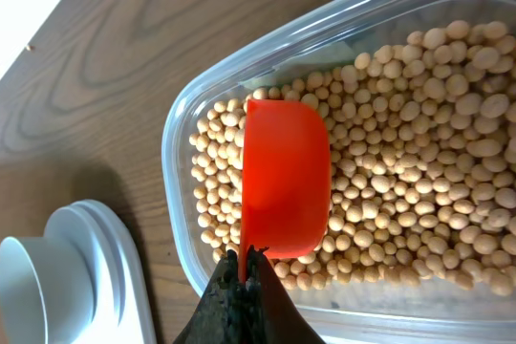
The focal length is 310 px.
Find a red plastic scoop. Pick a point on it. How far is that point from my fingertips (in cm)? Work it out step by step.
Where the fingertips would meet: pixel (234, 284), depth ≈ 9.5 cm
Red plastic scoop: pixel (286, 168), depth ≈ 10.9 cm
Forward = object depth − fingertip depth = 10.9 − 9.5 = 1.4 cm
Right of the fingertips ≈ 1.8 cm
Down from the fingertips ≈ -3.5 cm
Distance = √(forward² + right² + down²) = √(1.4² + 1.8² + (-3.5)²) = 4.2 cm
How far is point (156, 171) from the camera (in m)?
0.276
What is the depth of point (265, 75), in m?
0.134
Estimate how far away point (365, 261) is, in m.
0.131
